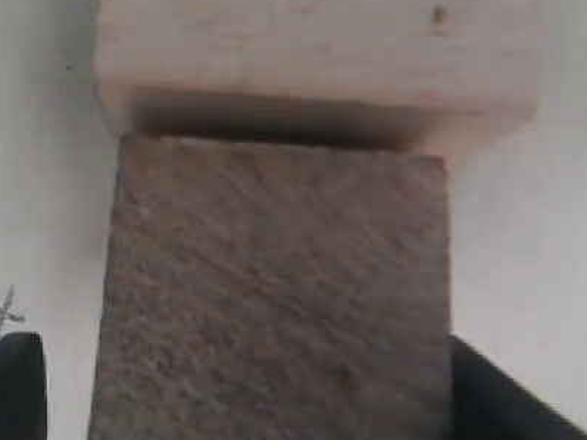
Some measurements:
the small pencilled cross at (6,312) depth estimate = 145 millimetres
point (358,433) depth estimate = 96 millimetres
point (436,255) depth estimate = 101 millimetres
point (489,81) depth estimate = 98 millimetres
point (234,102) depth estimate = 97 millimetres
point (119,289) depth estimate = 95 millimetres
